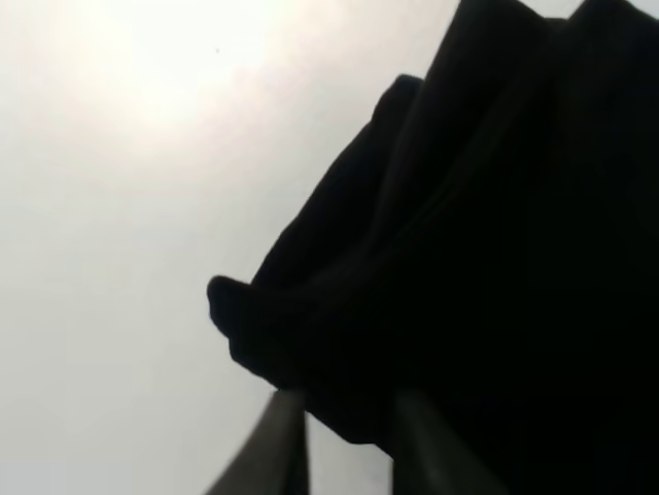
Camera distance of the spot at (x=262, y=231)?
About 27.8 cm.
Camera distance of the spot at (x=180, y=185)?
About 30.6 cm.
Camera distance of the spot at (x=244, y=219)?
About 28.3 cm.
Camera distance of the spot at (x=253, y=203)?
About 28.1 cm.
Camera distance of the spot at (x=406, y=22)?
About 24.7 cm.
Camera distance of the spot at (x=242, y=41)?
About 28.9 cm.
